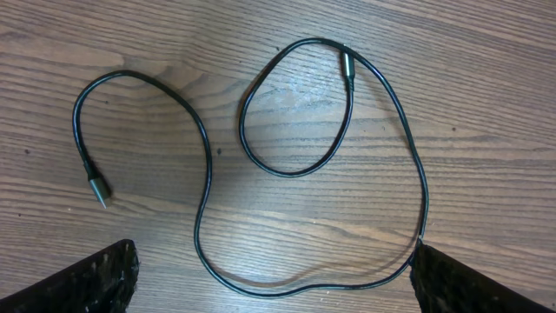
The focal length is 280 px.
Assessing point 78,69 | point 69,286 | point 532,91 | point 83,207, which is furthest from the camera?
point 532,91

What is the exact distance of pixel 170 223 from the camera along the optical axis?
274 millimetres

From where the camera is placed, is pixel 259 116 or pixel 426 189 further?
pixel 426 189

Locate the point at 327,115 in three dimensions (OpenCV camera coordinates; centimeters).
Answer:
(4.6, -4.0, 27.0)

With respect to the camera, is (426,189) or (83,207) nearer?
(83,207)

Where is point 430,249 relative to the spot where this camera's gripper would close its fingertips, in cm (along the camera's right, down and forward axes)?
(4.8, -0.5, -0.8)

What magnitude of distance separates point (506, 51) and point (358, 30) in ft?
0.516

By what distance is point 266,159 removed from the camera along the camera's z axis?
10.71 inches

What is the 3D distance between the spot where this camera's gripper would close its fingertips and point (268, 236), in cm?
20.1

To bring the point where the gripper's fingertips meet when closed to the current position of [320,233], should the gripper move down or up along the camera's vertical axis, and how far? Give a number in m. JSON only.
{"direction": "down", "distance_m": 0.046}

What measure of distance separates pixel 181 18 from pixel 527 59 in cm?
33.9

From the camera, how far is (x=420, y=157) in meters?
0.292

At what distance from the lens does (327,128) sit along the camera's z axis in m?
0.273

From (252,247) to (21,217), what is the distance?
21.4cm

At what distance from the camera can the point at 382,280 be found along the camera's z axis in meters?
0.319

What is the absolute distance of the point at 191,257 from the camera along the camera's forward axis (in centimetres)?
28.4

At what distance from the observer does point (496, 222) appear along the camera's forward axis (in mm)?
322

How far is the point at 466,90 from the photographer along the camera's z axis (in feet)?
0.928

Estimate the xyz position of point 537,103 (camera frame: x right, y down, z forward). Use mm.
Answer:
(273, -57, 296)

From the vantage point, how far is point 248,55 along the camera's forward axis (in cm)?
24.9

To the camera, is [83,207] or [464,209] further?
[464,209]

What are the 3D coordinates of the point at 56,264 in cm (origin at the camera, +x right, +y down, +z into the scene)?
(-21.5, 10.3, 26.8)

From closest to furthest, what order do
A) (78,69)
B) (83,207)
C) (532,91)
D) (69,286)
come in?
(69,286) < (78,69) < (83,207) < (532,91)

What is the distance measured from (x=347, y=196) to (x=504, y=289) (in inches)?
8.96

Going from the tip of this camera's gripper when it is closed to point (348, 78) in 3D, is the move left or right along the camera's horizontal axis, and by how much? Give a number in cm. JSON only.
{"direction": "right", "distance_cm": 6.4}

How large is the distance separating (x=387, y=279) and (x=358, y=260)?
0.045 m
